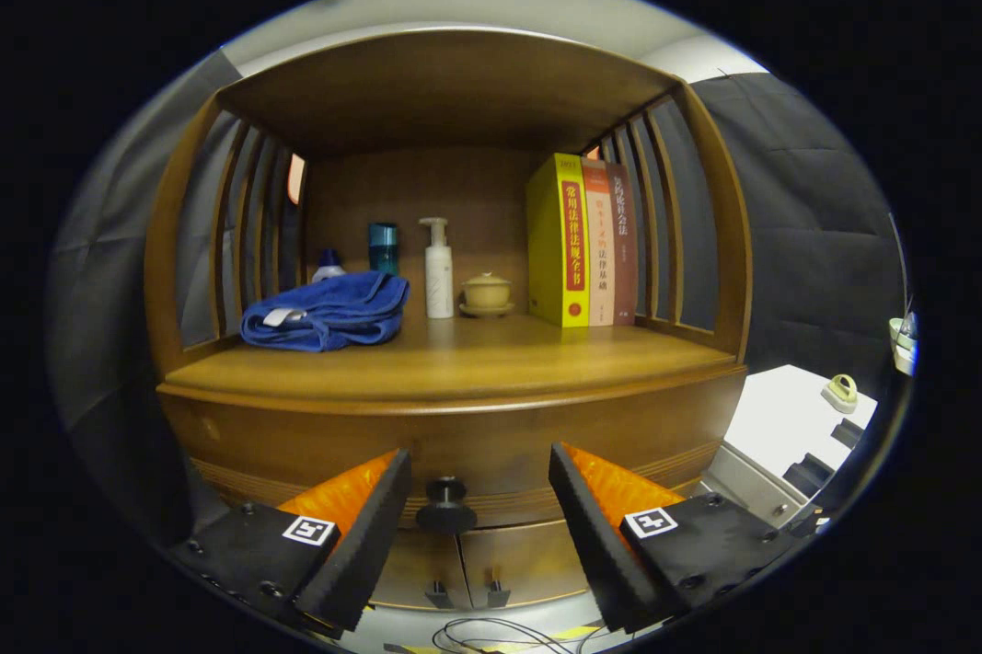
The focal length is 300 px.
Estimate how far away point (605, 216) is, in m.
0.363
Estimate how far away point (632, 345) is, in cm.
28.0
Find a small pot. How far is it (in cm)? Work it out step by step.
Position in the image: (489, 289)
Edges: (464, 290), (510, 290)
Apparent size = 510 - 464 = 46 px
Real size ~ 7.1 cm
Depth = focal length * real size / apparent size = 300 * 7.1 / 46 = 46.3 cm
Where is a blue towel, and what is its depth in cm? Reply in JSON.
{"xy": [353, 305], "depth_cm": 29.8}
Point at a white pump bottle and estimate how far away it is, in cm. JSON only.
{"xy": [439, 261], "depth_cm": 47.9}
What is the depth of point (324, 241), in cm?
48.8
